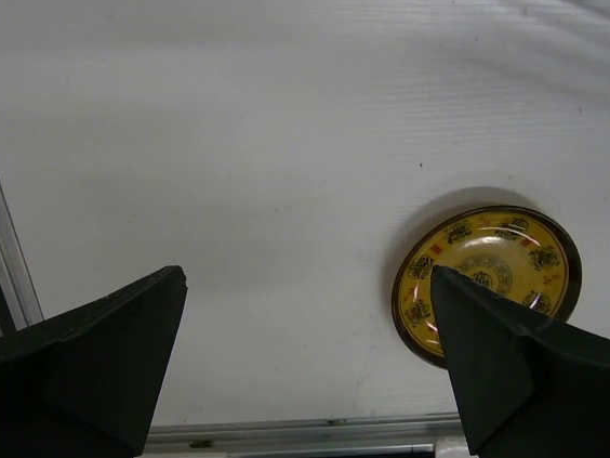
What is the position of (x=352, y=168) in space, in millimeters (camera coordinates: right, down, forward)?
(34, -44, 305)

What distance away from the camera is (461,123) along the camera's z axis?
29.2cm

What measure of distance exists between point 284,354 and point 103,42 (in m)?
0.27

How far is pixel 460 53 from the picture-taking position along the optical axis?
0.901 feet

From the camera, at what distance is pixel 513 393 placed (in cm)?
8.4

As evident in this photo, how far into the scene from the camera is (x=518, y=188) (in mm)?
310

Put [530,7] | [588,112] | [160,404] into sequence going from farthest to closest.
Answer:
[160,404] > [588,112] > [530,7]

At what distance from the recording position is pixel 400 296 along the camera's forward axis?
1.105ft

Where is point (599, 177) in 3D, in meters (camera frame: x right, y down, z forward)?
(0.221, -0.039, 0.306)

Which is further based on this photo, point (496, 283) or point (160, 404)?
point (160, 404)

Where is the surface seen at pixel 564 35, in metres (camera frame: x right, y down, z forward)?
(0.171, -0.128, 0.270)

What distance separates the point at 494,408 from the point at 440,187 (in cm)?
23.5

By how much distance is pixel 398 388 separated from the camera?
38.2cm

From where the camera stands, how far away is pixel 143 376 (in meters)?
0.12

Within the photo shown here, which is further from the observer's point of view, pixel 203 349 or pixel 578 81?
pixel 203 349

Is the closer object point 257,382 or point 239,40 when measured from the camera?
point 239,40

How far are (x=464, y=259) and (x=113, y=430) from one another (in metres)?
0.28

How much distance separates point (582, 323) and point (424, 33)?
10.99 inches

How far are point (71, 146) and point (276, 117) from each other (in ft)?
0.47

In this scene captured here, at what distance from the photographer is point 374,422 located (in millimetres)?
398

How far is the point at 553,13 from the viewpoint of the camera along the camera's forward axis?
265 millimetres

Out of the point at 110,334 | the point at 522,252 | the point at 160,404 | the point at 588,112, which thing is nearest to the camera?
the point at 110,334

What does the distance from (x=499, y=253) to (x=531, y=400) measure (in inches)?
10.74
